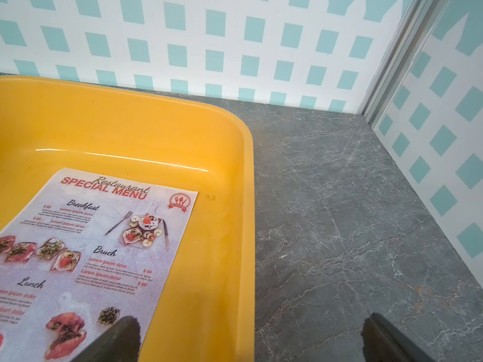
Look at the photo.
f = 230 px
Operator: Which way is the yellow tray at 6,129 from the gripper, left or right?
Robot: left
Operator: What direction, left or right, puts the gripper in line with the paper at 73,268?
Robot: left
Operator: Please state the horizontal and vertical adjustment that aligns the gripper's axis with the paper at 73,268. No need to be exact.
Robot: left 135 mm, down 33 mm
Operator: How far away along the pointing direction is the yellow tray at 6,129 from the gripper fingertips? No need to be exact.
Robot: 165 mm
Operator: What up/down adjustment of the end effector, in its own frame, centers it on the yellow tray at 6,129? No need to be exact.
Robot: up 46 mm
